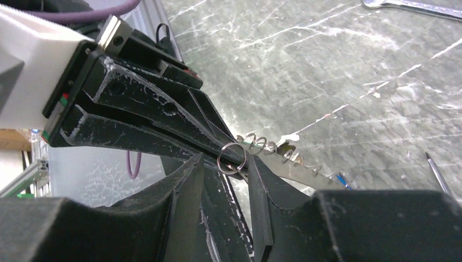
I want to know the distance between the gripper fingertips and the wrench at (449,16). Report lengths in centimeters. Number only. 36.1
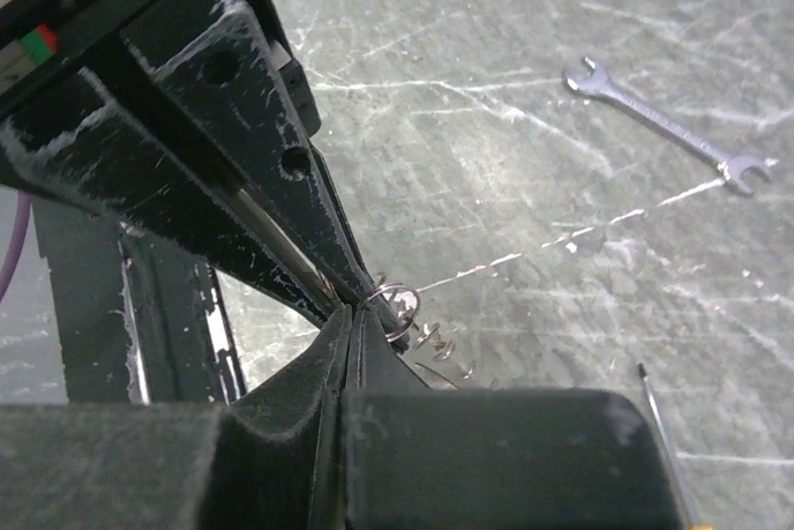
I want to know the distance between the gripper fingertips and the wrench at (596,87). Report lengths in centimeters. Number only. 35.4
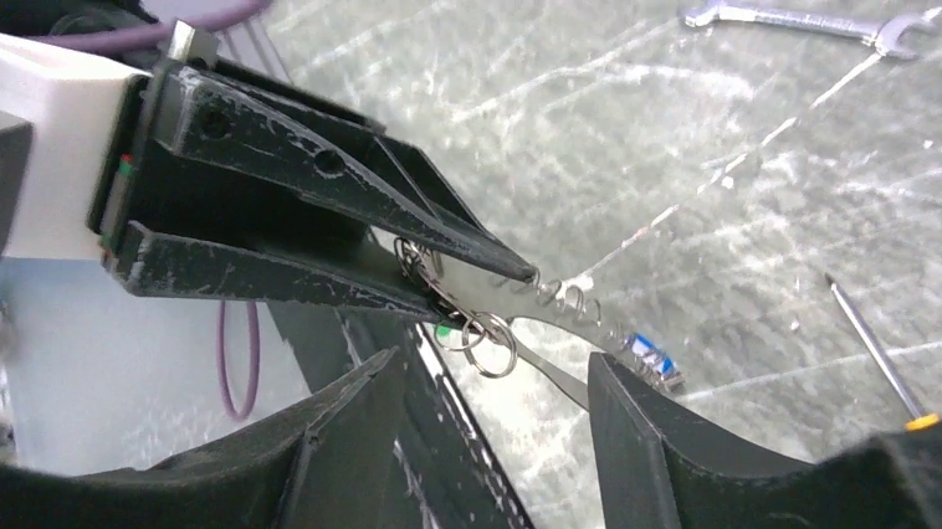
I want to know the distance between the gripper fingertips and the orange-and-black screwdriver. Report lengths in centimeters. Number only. 29.8
